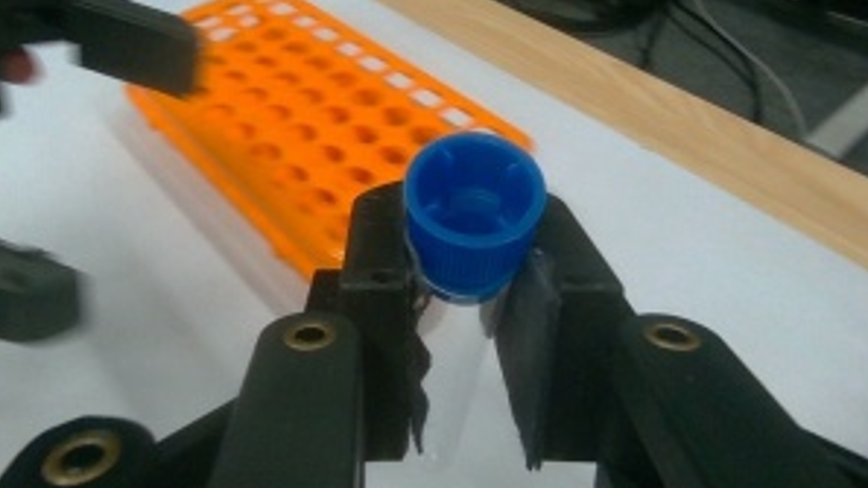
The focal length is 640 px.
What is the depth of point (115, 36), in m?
0.19
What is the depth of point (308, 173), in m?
0.30
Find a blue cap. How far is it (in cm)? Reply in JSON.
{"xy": [474, 211], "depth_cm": 9.4}
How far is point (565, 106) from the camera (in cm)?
41.0
